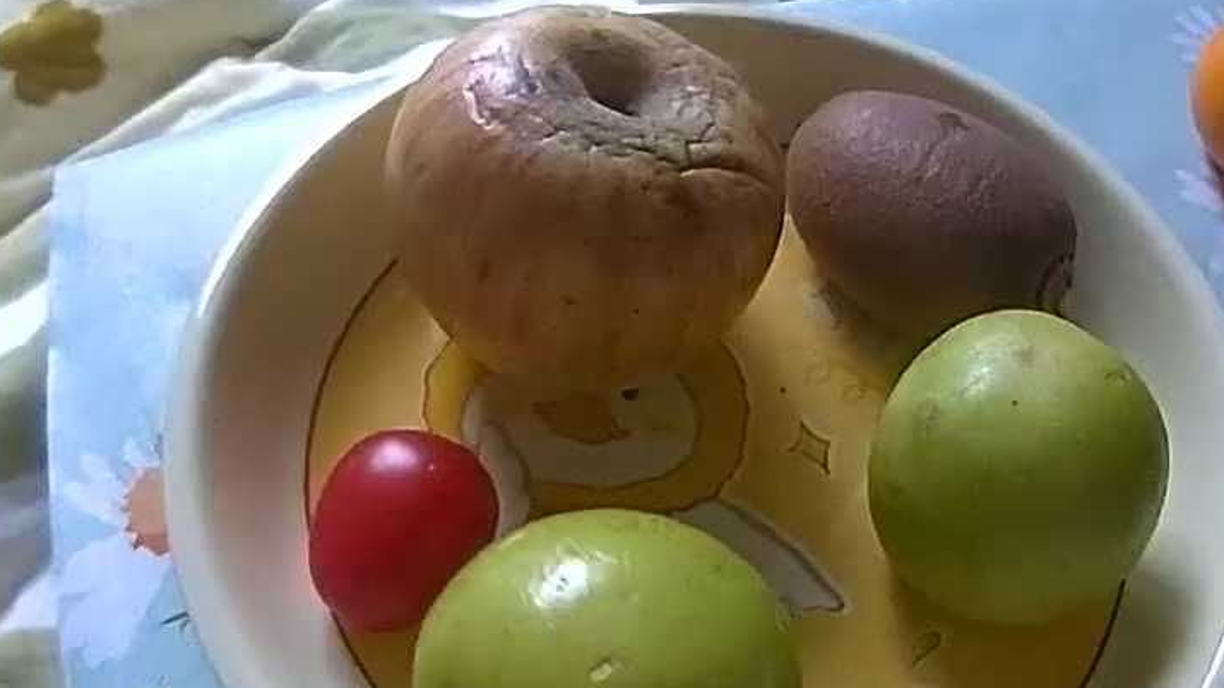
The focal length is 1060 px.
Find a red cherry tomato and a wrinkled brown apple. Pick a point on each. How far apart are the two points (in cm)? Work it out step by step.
Red cherry tomato: at (403, 526), depth ~ 16.5 cm
Wrinkled brown apple: at (582, 192), depth ~ 15.7 cm
Gap in the image plane ~ 5.9 cm
Depth gap = 16.5 - 15.7 = 0.8 cm
Straight-line distance = sqrt(gap in the image plane**2 + depth gap**2) = sqrt(5.9**2 + 0.8**2) = 6.0 cm
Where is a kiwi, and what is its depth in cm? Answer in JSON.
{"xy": [925, 209], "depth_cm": 19.6}
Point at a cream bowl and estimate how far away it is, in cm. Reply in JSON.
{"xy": [257, 320], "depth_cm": 18.7}
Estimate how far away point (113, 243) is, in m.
0.232
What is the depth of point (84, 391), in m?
0.209
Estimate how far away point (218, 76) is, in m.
0.526
